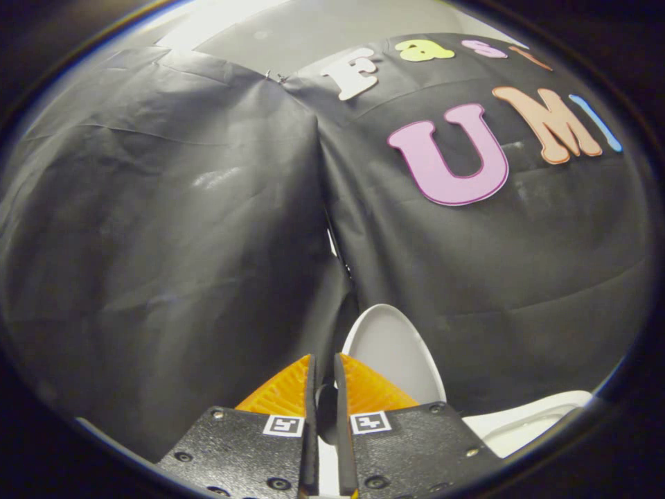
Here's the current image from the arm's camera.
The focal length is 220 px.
the camera and the point at (428, 217) less than 100 centimeters apart? Write 1 for yes and 0 for no.

1

Do you think the point at (452, 171) or the point at (144, 206) is closer to the camera?

the point at (144, 206)

Let me know the depth of the point at (446, 122).

about 47.6 centimeters

Distance of the point at (270, 116) from the lens?

about 61.6 centimeters

Depth of the point at (346, 291) from the viewer?

about 47.1 centimeters

Looking at this photo, what's the depth of the point at (320, 303)?

about 42.3 centimeters

The point at (320, 303) from the point at (452, 171), distance?

about 48.9 centimeters

Distance from the point at (428, 217) to the point at (446, 122)?

about 34.4 centimeters

